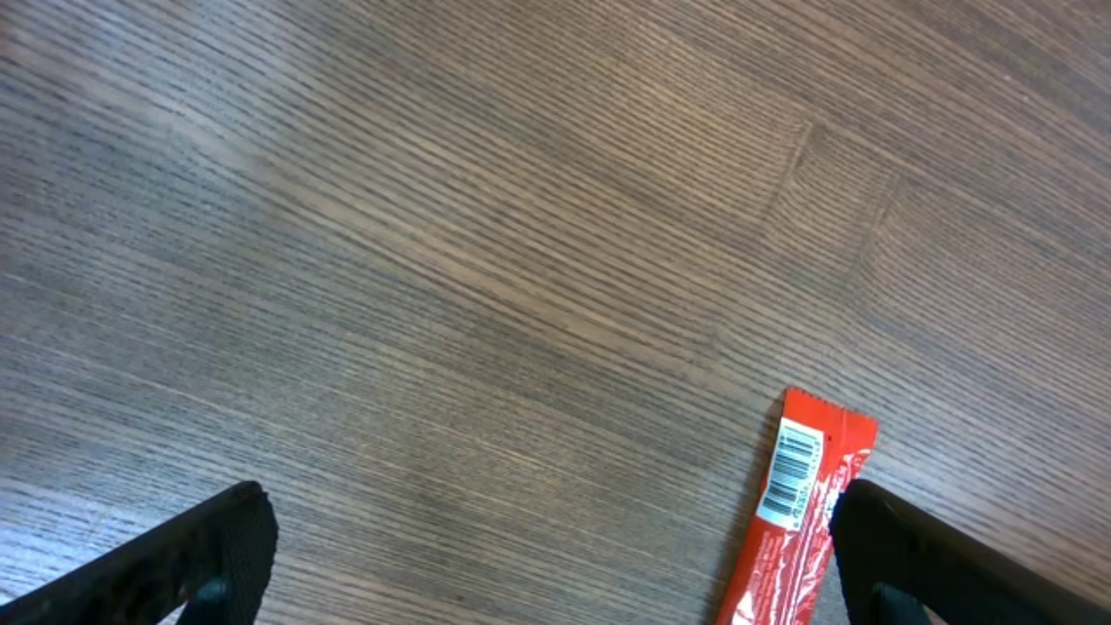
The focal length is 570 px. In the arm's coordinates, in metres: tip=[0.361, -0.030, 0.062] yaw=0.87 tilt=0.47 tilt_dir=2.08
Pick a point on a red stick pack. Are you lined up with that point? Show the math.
Red stick pack: at (827, 434)
Spot straight below the gripper: (511, 421)
Offset right in the picture ≈ 0.102 m
Offset up in the picture ≈ -0.007 m
Picture right, in the arm's axes = (cos(yaw), sin(yaw)) = (cos(0.87), sin(0.87)) = (0.645, 0.764)
Picture up, in the arm's axes = (-sin(yaw), cos(yaw)) = (-0.764, 0.645)
Move = offset right × picture right + offset up × picture up = 0.102 × (0.645, 0.764) + (-0.007) × (-0.764, 0.645) = (0.071, 0.073) m
Goal = tip + move = (0.361, -0.030) + (0.071, 0.073) = (0.432, 0.043) m
Distance to move = √(0.071² + 0.073²) = 0.102 m
Lined up (within 0.02 m)? 0.102 ≥ 0.02, so no
